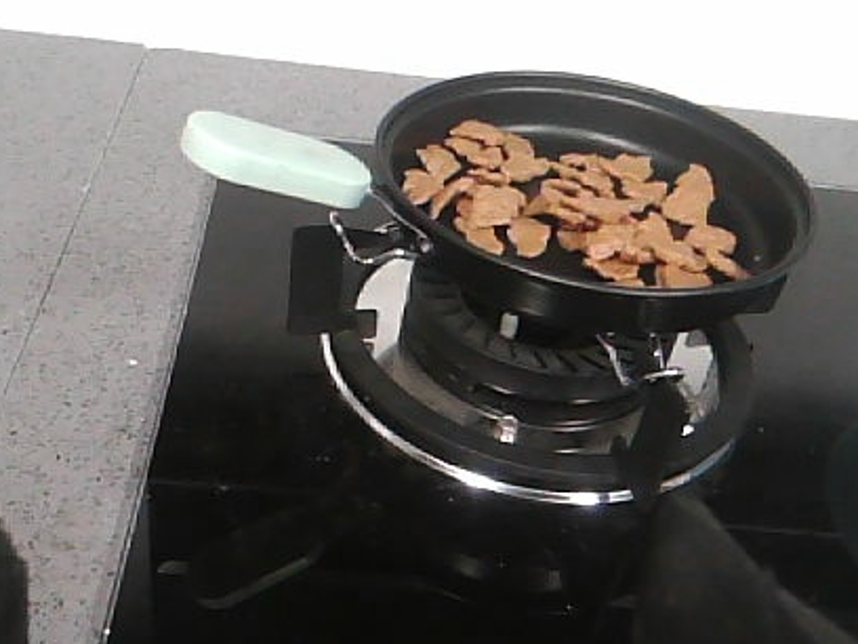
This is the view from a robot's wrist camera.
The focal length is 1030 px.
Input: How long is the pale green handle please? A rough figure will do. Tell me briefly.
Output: Maybe 6 cm.
